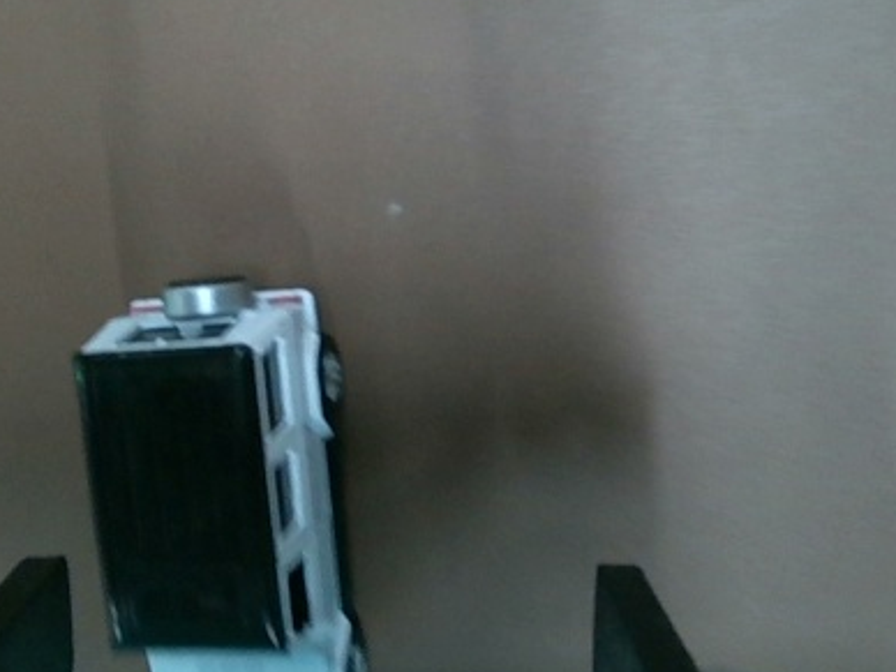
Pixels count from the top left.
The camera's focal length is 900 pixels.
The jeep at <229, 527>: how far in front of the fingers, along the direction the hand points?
0.025 meters
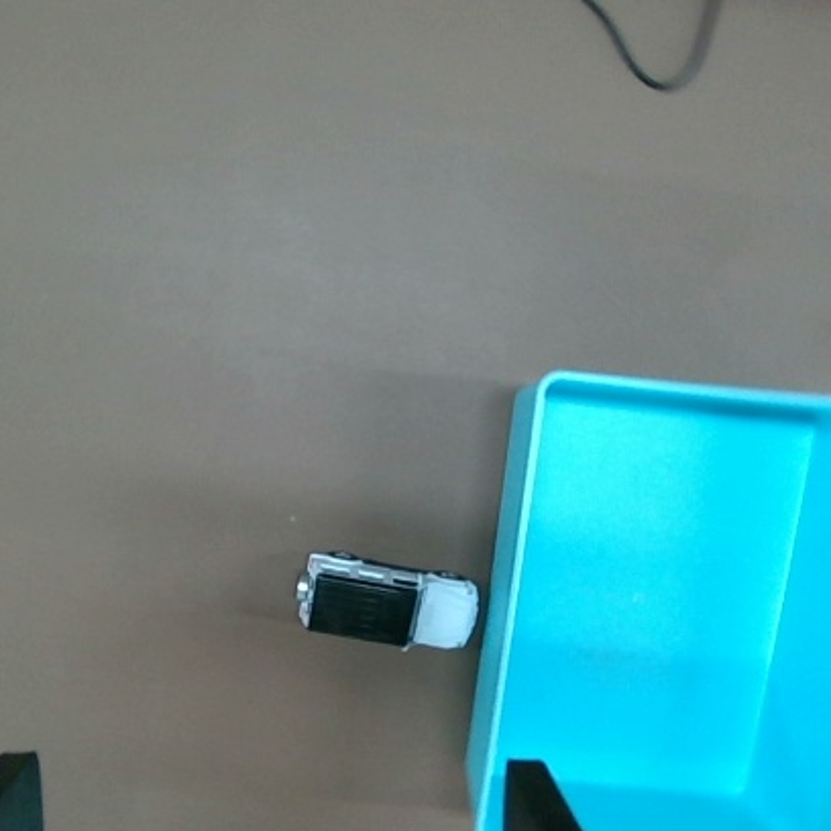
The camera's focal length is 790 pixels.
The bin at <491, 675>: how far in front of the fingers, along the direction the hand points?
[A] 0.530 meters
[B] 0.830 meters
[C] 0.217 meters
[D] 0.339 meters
[D] 0.339 meters
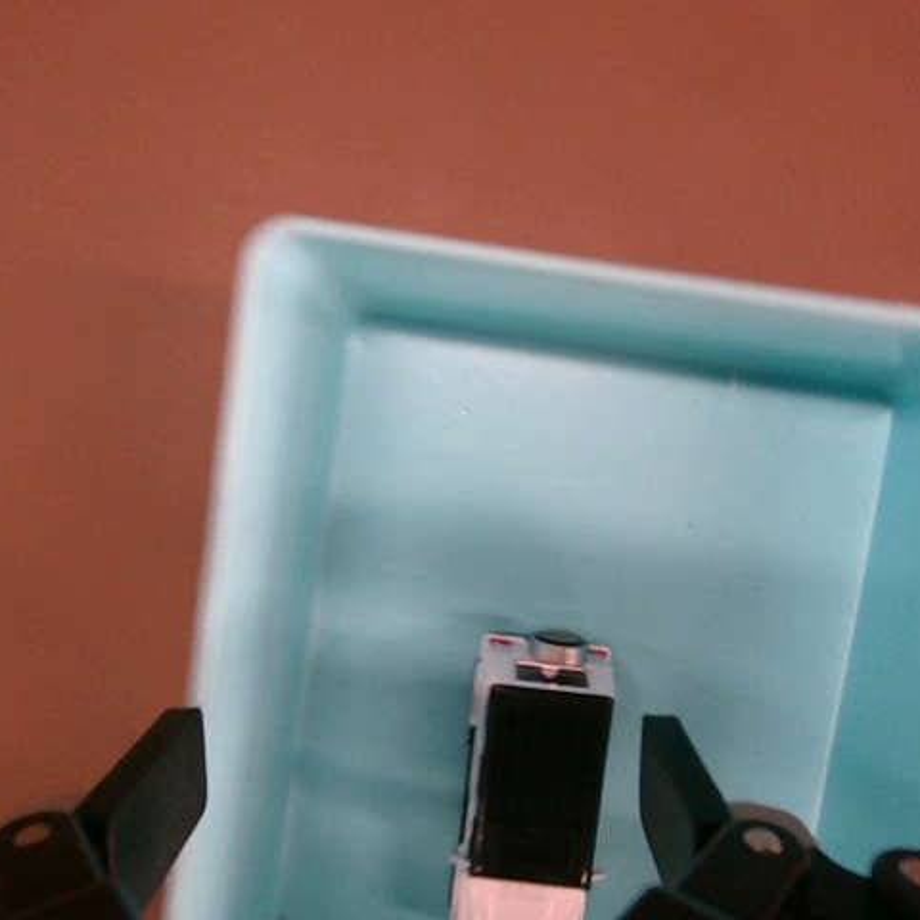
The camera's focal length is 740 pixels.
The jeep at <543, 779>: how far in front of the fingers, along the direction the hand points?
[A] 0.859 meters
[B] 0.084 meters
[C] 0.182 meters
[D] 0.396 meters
[B] 0.084 meters
